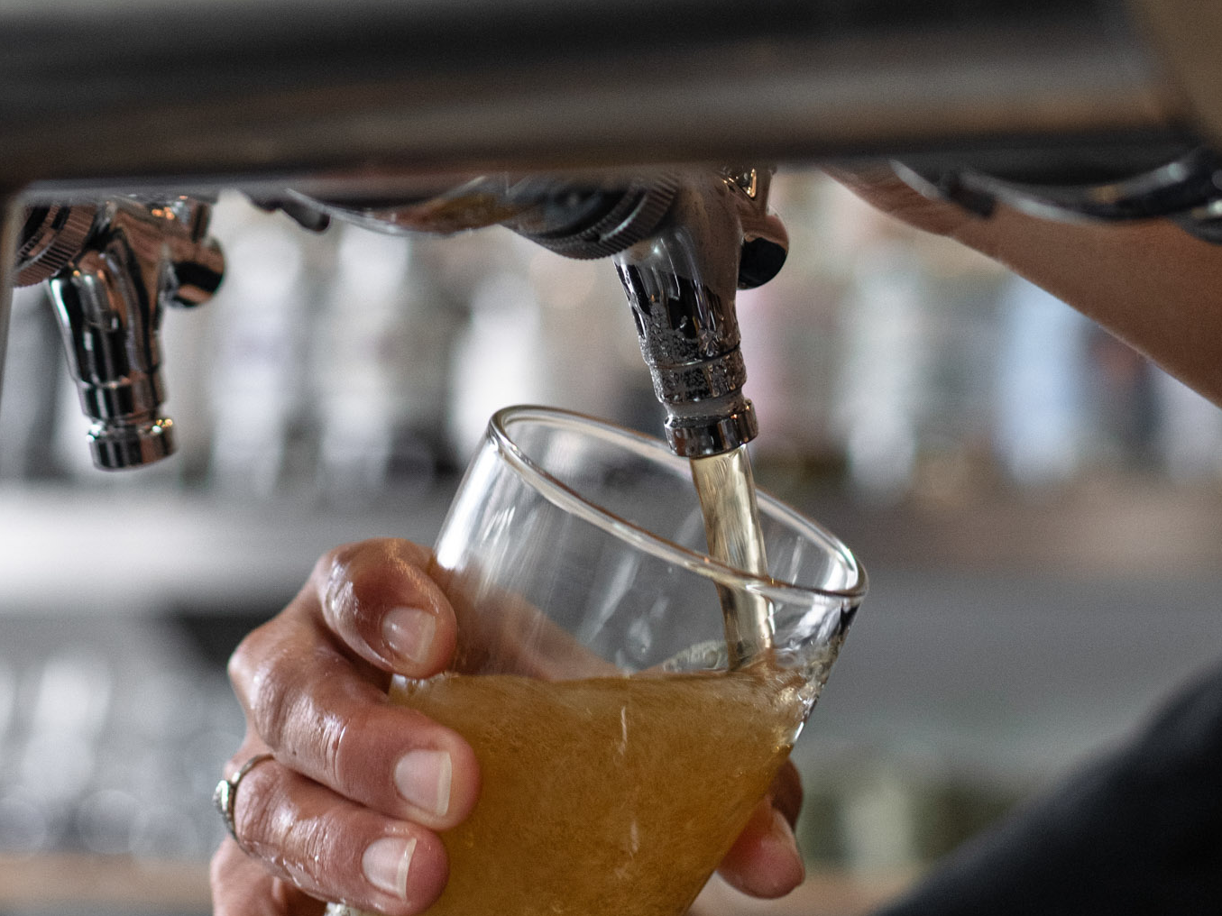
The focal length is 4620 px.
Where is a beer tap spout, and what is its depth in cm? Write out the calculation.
Location: (121, 310)
Opposite edges: (118, 203), (124, 471)
Size in pixels = √((124 - 118)² + (471 - 203)²) = 268 px
Physical size ≈ 5.8 cm
Depth = focal length · physical size / size in pixels = 4620 · 5.8 / 268 = 100.0 cm
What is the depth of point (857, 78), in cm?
62.1
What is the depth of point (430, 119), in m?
0.640
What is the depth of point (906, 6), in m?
0.614
